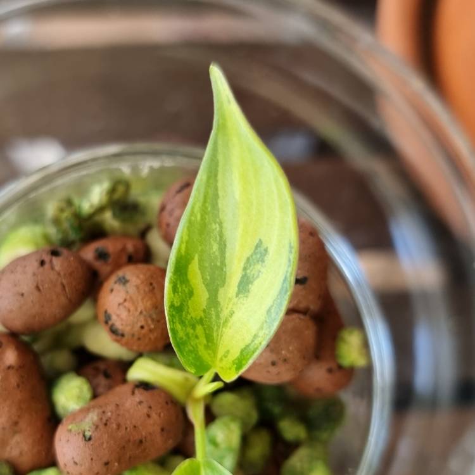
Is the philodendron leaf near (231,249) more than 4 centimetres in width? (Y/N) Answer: N
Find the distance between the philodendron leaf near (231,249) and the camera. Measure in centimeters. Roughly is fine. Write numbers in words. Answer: Fifteen centimetres
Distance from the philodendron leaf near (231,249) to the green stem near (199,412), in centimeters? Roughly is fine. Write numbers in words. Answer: Three centimetres
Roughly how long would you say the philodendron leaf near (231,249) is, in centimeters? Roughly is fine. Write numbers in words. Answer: Four centimetres
